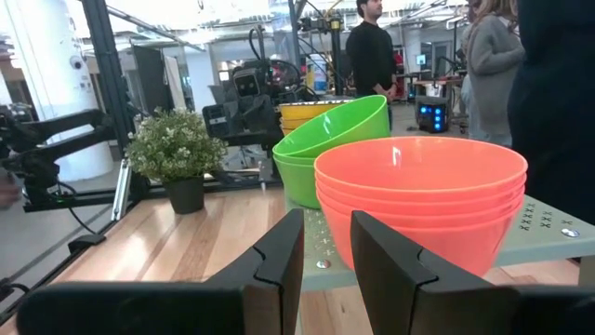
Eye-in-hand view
How much further from the camera does point column 185, row 62 appear to be than point column 190, row 223? [inches] Digits only.
139.0

Along the viewing direction, how far away is point column 108, row 76? [inches] Digits only.
26.3

Distance to point column 491, row 107 exceeds distance to point column 99, row 218 by how much? [inches] Digits only.
48.4

closer to camera: point column 395, row 223 or point column 447, row 95?
point column 395, row 223

